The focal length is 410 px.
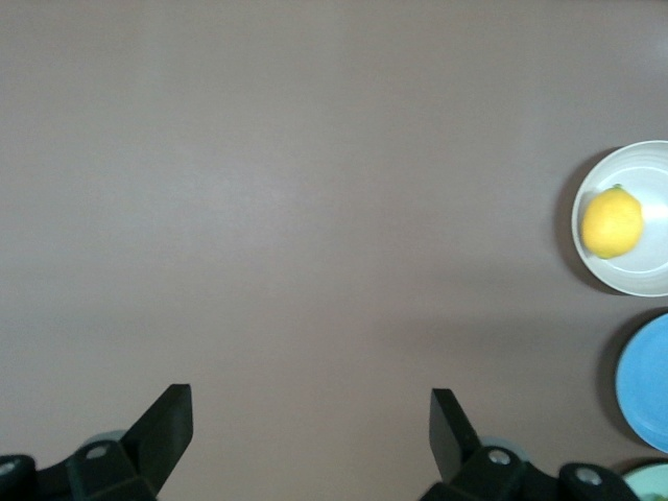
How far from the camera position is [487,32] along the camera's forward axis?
530 millimetres

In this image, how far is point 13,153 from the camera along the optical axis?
567mm

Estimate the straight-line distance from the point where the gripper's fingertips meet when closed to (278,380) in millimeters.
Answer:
426

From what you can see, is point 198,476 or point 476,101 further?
point 198,476

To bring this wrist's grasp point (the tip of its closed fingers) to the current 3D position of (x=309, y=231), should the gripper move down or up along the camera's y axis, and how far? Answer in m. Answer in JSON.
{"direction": "up", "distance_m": 0.095}

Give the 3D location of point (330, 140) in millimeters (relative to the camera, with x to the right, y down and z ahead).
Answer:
(-9, -155, 548)

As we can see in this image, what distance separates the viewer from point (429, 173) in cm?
54.4

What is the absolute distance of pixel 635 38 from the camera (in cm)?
52.2

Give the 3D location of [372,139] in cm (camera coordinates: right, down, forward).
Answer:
(4.7, -15.6, 54.5)

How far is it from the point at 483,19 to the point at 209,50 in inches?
14.56

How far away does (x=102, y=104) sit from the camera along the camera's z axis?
1.830ft

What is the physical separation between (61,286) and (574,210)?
0.710m

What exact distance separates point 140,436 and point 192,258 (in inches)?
18.61

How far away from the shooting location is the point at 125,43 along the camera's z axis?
0.552 meters

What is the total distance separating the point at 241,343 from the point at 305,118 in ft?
1.062

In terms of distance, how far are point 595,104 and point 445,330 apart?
359mm

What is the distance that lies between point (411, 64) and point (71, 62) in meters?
0.468

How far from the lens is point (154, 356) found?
0.574 meters

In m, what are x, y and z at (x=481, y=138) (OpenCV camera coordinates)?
(0.193, -0.156, 0.538)

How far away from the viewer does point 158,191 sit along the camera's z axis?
1.842 feet

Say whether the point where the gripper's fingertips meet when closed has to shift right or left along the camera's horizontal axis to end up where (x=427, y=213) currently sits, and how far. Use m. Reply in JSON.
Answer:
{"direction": "right", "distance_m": 0.132}

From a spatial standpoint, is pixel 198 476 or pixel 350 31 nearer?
pixel 350 31

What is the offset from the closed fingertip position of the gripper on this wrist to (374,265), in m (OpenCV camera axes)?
(0.061, -0.048, 0.390)

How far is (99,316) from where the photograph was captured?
0.574 m

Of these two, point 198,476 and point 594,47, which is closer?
point 594,47
